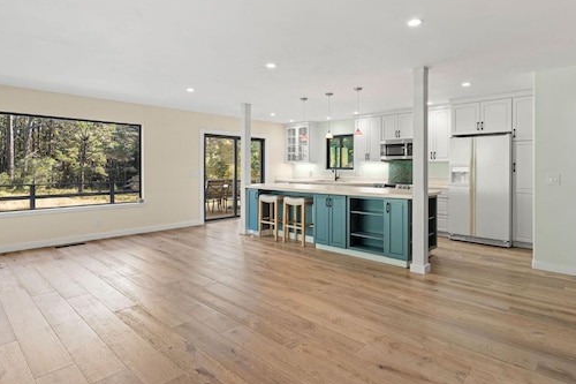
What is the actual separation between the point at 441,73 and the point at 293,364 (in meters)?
3.89

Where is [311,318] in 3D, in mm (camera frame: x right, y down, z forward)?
(213, 1081, 2881)

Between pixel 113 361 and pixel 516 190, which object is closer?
pixel 113 361

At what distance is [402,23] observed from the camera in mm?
2708

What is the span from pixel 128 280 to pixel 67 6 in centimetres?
281

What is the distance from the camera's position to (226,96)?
19.0 feet

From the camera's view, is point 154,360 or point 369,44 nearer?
point 154,360

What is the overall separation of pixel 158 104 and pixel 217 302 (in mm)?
4826

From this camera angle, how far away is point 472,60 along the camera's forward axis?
3.60 m

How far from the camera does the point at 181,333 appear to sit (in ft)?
8.84

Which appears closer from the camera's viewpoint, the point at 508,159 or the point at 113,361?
the point at 113,361

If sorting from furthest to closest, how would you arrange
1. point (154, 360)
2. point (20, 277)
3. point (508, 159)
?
point (508, 159)
point (20, 277)
point (154, 360)

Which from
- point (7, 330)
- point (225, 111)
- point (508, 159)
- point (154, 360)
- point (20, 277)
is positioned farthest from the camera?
point (225, 111)

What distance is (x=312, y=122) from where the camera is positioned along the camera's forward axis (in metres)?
8.65

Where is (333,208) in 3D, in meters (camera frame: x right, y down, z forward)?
(0.71, 0.24, 5.03)

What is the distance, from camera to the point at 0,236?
17.6ft

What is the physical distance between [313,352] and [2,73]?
5.30 metres

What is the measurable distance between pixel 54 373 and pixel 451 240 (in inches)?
223

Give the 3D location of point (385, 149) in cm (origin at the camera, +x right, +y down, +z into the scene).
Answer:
(215, -95, 701)

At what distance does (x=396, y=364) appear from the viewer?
7.18ft

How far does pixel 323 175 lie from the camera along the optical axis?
28.6 ft

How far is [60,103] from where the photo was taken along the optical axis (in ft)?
18.9

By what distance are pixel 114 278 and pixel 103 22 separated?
9.10ft
